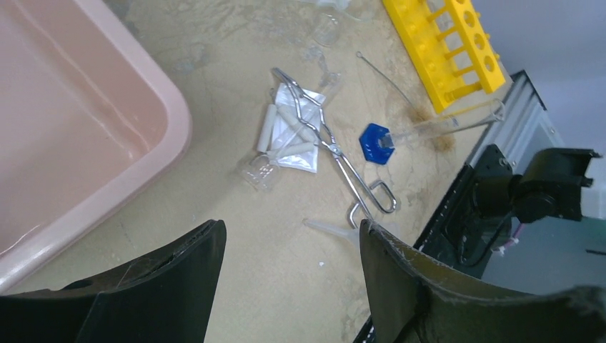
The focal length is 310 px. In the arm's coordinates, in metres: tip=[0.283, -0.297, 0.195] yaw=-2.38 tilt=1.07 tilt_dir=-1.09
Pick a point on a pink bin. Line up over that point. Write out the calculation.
Pink bin: pixel (95, 124)
Spot straight below the gripper: (218, 227)
Error right in the picture ≈ -0.112 m
Error up in the picture ≈ 0.088 m
Picture right, in the arm's axes = (cos(yaw), sin(yaw)) = (cos(-2.38), sin(-2.38)) = (-0.724, -0.690)
Picture up, in the arm's axes = (-sin(yaw), cos(yaw)) = (0.690, -0.724)
Move = error right * picture right + error up * picture up = -0.112 * (-0.724, -0.690) + 0.088 * (0.690, -0.724) = (0.142, 0.014) m
Target = tip + move = (0.283, -0.297) + (0.142, 0.014) = (0.425, -0.283) m
Length of the move = sqrt(0.142^2 + 0.014^2) = 0.143 m
Lined up already (within 0.02 m)? 0.143 >= 0.02, so no
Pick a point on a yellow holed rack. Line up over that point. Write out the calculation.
Yellow holed rack: pixel (413, 18)
Spot straight below the gripper: (218, 227)
Error right in the picture ≈ 0.266 m
Error up in the picture ≈ 0.310 m
Picture right, in the arm's axes = (cos(yaw), sin(yaw)) = (cos(-2.38), sin(-2.38)) = (-0.724, -0.690)
Picture up, in the arm's axes = (-sin(yaw), cos(yaw)) = (0.690, -0.724)
Move = error right * picture right + error up * picture up = 0.266 * (-0.724, -0.690) + 0.310 * (0.690, -0.724) = (0.021, -0.408) m
Target = tip + move = (0.283, -0.297) + (0.021, -0.408) = (0.304, -0.705) m
Length of the move = sqrt(0.021^2 + (-0.408)^2) = 0.409 m
Lined up already (within 0.02 m)? 0.409 >= 0.02, so no
